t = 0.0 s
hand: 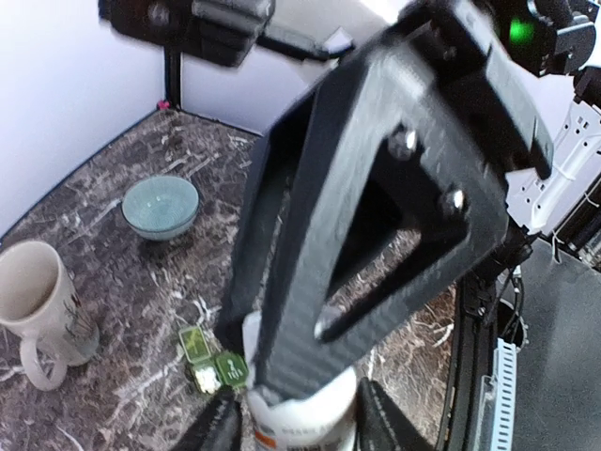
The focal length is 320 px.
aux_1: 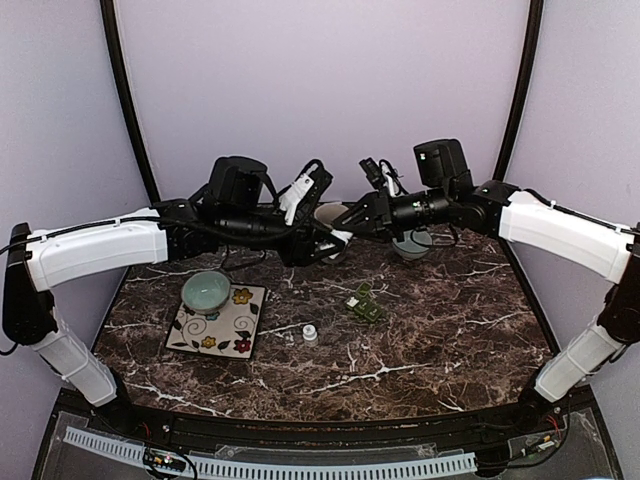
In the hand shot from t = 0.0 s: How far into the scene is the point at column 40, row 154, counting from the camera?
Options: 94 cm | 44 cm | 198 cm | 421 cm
44 cm
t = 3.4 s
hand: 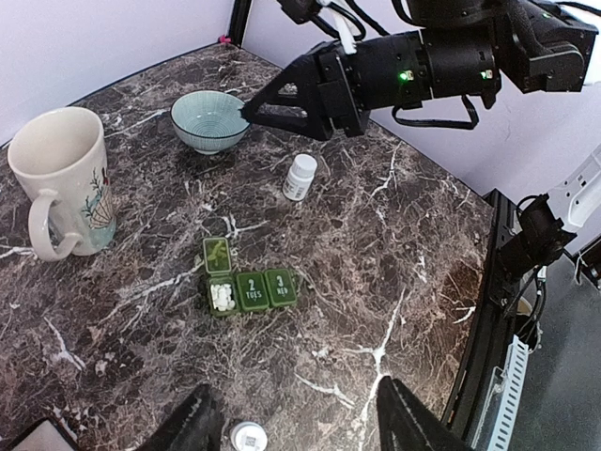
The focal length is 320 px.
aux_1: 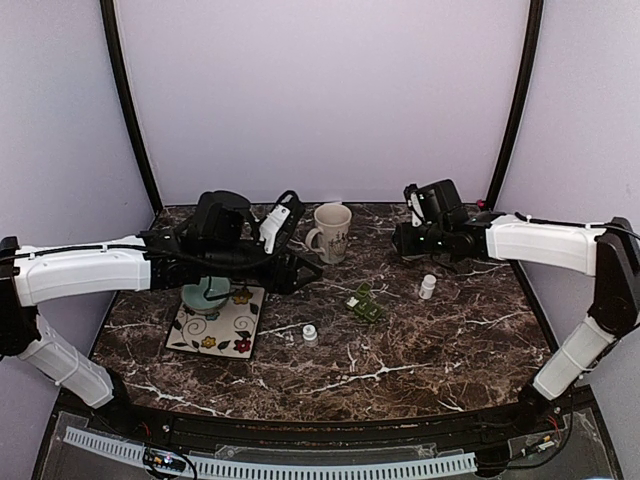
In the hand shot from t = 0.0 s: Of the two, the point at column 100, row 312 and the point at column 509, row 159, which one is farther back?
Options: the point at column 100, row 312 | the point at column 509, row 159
the point at column 100, row 312
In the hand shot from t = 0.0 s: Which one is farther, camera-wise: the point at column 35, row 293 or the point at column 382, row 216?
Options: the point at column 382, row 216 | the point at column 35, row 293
the point at column 35, row 293
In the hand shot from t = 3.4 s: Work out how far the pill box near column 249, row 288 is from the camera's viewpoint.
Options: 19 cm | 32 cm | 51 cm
32 cm
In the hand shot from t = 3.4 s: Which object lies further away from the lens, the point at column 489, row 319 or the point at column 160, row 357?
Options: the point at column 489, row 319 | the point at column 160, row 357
the point at column 489, row 319
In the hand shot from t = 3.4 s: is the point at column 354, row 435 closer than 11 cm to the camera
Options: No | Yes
No
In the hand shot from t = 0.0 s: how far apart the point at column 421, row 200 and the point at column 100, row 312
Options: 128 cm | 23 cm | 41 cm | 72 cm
41 cm
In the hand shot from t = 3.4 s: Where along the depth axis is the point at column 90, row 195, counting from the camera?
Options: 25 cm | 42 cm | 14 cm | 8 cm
25 cm
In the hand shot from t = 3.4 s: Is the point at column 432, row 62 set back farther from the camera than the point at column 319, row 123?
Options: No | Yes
No
